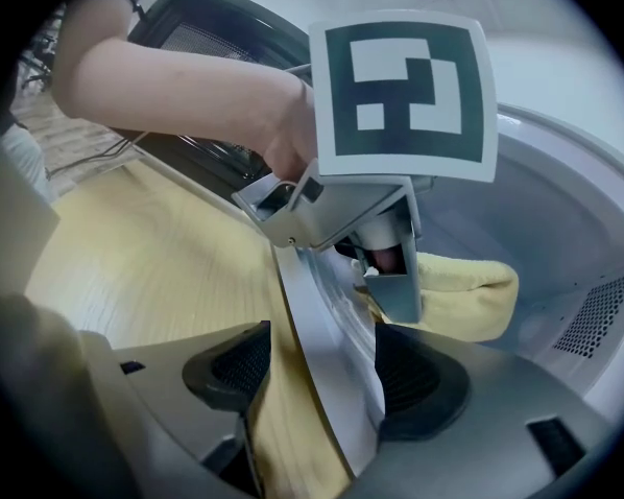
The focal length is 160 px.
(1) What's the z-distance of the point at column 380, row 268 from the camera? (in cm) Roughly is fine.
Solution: 11cm.
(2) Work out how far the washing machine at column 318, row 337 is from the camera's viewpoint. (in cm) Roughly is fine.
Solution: 11cm.
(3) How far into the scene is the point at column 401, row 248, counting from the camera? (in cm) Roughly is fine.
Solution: 9cm.
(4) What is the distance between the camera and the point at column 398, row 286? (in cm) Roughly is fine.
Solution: 10cm.
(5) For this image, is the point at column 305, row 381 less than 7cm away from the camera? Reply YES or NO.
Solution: NO.
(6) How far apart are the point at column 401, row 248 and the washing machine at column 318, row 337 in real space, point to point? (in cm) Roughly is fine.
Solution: 9cm.
